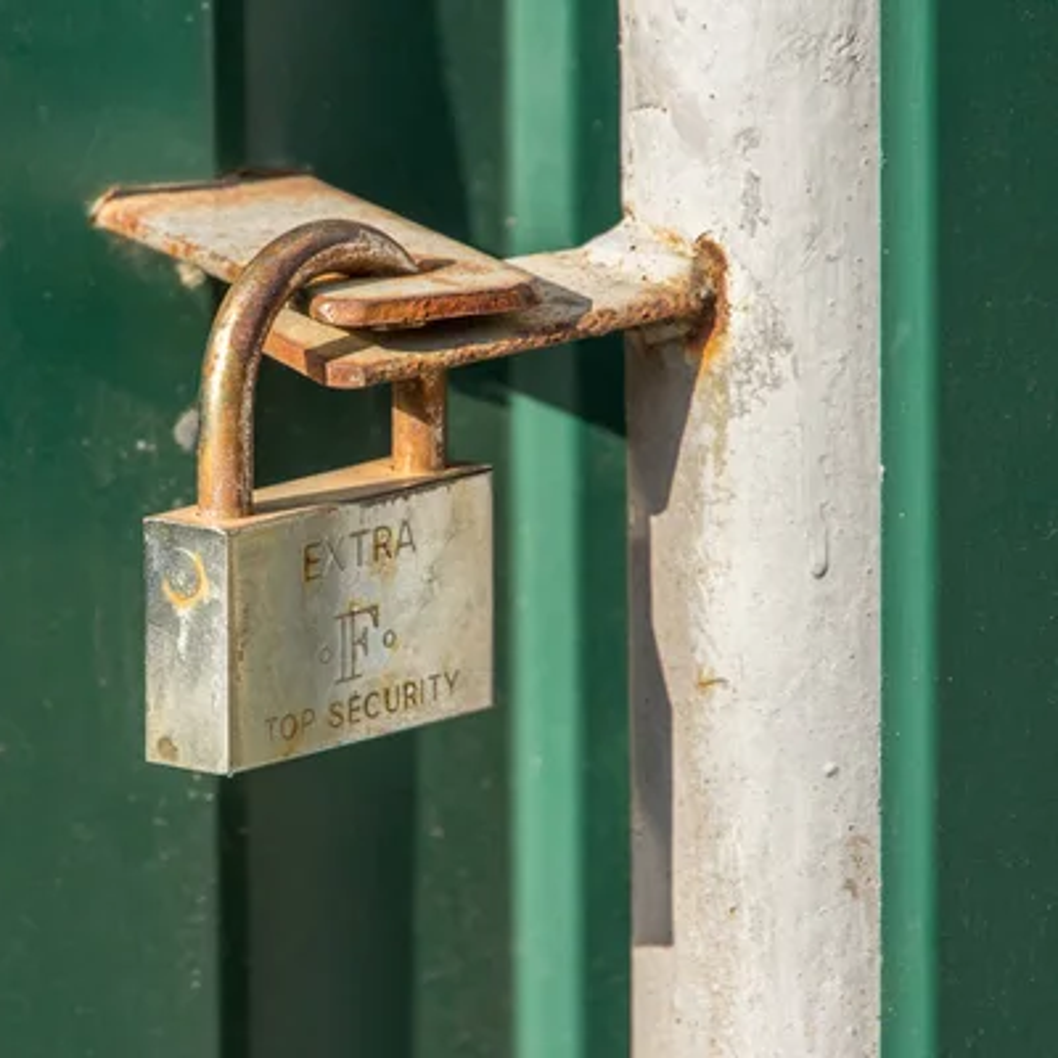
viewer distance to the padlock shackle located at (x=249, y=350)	75 cm
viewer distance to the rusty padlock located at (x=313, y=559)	77 cm
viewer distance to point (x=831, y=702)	81 cm
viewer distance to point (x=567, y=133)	84 cm
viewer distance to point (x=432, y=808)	85 cm
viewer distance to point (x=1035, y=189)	85 cm
